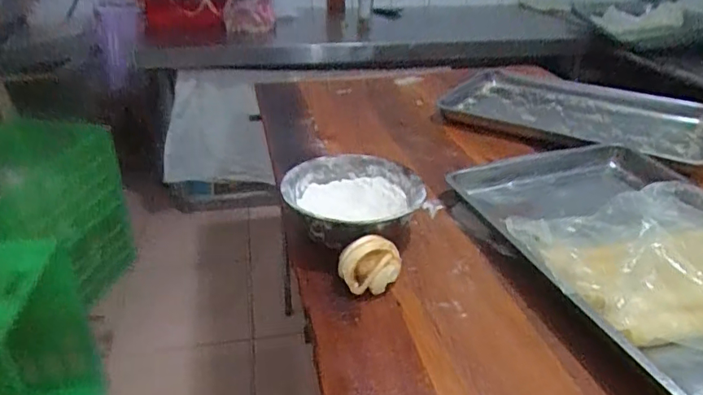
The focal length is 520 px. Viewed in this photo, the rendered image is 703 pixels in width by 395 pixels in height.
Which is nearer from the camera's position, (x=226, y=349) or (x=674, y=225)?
(x=674, y=225)

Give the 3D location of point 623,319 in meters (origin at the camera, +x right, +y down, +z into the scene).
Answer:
(0.321, 0.144, 0.610)

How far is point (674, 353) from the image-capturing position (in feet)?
2.043

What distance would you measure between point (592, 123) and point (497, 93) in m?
0.283

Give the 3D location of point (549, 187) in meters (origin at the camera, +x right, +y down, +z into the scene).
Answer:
(0.395, -0.020, 1.031)

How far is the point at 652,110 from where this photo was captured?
4.441 ft

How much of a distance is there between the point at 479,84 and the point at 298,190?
835 mm

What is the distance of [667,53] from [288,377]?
69.88 inches

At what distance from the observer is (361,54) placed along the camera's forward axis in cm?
207.6

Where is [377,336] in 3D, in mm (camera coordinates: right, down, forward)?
(33, 177, 657)

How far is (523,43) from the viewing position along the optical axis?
1976 millimetres

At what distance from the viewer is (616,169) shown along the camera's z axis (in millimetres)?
1026

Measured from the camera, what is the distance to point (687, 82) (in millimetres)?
1957

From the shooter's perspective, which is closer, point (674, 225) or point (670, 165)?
point (674, 225)

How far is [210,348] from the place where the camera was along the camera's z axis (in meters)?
1.517

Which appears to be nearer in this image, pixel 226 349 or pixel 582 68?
pixel 226 349

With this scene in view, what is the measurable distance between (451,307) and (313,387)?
75.8cm

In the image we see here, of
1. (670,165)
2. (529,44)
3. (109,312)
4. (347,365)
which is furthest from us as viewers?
(529,44)

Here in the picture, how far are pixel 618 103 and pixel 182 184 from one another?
5.802 feet

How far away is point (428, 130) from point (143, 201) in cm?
141.3

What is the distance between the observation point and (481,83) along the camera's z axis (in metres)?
1.507

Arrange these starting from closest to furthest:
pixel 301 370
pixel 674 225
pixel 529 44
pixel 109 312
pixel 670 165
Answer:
pixel 674 225
pixel 670 165
pixel 301 370
pixel 109 312
pixel 529 44

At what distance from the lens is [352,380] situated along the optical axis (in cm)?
58.9
